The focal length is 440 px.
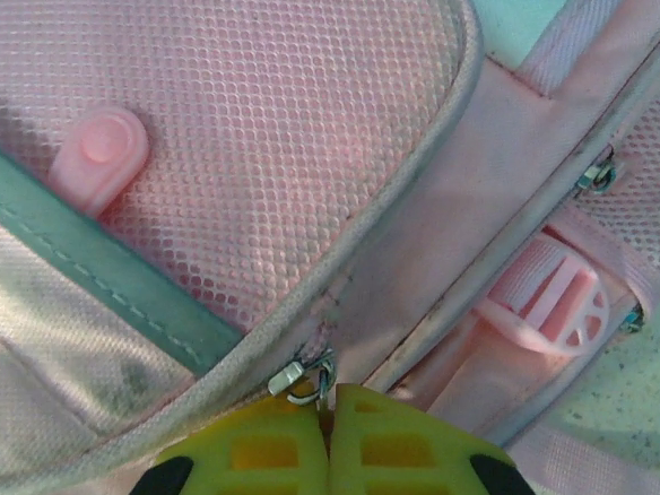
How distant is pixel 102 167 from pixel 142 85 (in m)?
0.02

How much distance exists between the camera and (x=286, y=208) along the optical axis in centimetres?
8.8

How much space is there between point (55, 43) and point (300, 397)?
89 millimetres

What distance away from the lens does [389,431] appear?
0.234 ft

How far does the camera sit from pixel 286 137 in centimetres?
9.1

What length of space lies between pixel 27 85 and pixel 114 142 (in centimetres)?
2.5

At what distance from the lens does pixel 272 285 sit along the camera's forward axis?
85 mm

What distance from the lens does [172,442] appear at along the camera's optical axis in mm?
75

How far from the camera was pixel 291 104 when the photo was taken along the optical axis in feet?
0.30

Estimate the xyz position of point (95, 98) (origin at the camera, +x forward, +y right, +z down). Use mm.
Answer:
(90, -49, -31)

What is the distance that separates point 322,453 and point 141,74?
0.08 meters

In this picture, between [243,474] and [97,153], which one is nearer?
[243,474]

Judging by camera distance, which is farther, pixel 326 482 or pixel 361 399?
pixel 361 399

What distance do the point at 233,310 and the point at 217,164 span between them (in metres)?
0.03

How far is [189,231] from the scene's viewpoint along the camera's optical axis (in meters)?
0.09

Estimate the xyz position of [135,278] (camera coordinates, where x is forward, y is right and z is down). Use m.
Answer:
(0.081, -0.036, 0.006)

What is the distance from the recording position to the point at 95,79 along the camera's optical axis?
0.299 ft

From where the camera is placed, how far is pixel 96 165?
0.09 metres

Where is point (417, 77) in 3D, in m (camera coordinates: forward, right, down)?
(0.085, 0.017, -0.033)

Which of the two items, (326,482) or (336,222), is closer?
(326,482)
